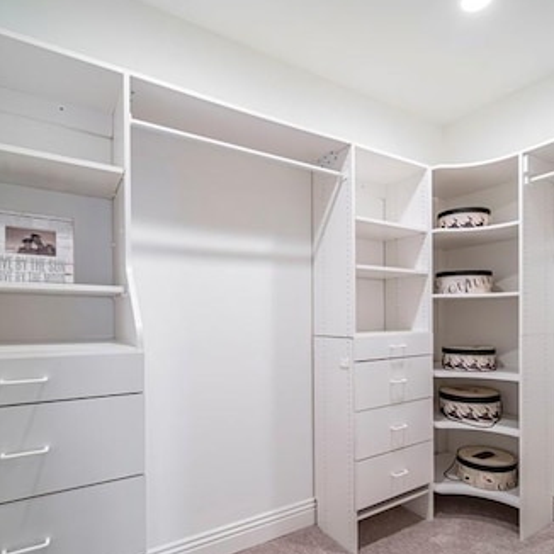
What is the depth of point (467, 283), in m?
2.191
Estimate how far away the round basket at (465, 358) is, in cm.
220.3
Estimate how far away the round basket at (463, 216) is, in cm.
220.3
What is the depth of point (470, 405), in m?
2.176
